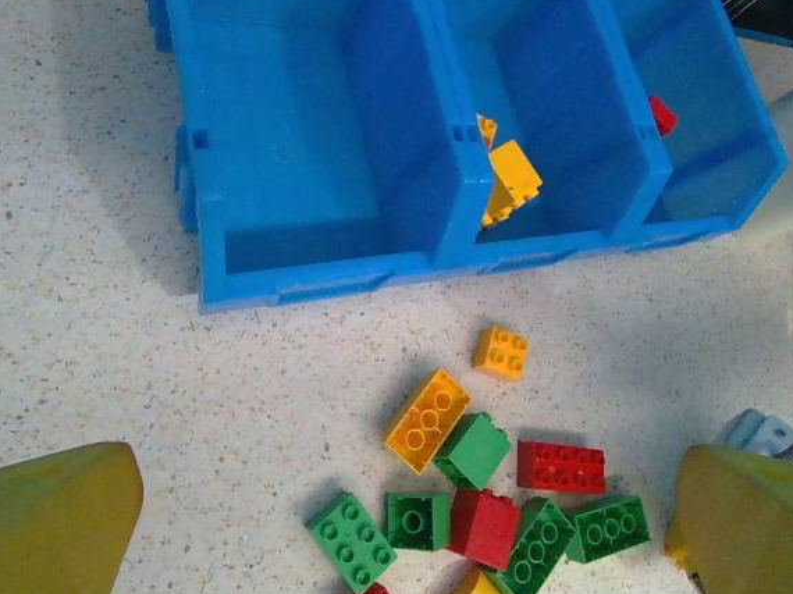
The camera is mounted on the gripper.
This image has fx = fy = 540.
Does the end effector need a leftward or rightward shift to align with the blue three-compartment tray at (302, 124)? left
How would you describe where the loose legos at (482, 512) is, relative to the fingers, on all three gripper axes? 4.9cm right, then 21.5cm down, then 16.8cm forward
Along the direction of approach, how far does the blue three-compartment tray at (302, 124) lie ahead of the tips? 33.9cm
